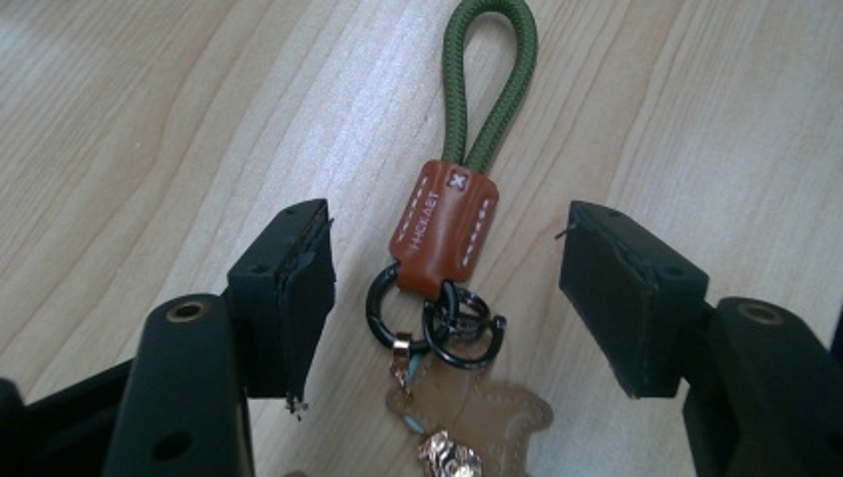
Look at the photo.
(1) Test: the tan leather charm @ (x=448, y=213) width greater than 10 mm?
Solution: Yes
(2) What is the longest measurement of the tan leather charm @ (x=448, y=213), in millimetres?
Solution: around 41 mm
(3) Kindly provide the distance between the tan leather charm @ (x=448, y=213) and the keychain @ (x=476, y=416). (in millimetres)
Solution: approx 61 mm
